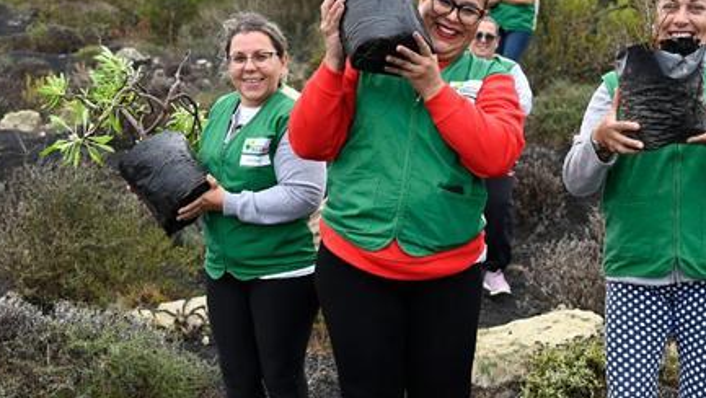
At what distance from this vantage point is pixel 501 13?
8801mm

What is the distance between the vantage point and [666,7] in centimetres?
287

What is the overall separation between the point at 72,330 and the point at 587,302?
9.00ft

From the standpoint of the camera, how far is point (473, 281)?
3.02 meters

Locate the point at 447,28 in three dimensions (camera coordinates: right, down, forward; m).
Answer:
(0.25, -0.45, 2.95)

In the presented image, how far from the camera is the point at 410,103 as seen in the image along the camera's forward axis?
2891mm

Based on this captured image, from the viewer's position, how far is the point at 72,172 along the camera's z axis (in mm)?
6544

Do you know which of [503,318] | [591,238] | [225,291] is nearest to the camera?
[225,291]

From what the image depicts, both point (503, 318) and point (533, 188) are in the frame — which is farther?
point (533, 188)

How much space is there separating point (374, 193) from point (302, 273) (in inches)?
27.9

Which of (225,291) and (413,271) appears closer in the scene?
(413,271)

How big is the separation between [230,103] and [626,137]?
1.44 metres

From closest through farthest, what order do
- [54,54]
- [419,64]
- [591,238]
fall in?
1. [419,64]
2. [591,238]
3. [54,54]

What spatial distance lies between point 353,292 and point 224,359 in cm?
88

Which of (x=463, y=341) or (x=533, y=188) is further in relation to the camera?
(x=533, y=188)

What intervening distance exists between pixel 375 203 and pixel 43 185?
3988mm

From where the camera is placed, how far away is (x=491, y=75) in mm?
3011

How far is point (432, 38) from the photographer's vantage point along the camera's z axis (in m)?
2.97

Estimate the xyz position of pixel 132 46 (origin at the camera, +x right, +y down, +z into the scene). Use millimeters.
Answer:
(-4005, -2778, 20454)

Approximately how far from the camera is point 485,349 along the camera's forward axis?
197 inches

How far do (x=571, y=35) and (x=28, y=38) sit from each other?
14722 mm

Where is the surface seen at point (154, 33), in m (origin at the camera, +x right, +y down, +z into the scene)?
(-4.08, -3.41, 23.07)

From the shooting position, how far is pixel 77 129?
390 centimetres
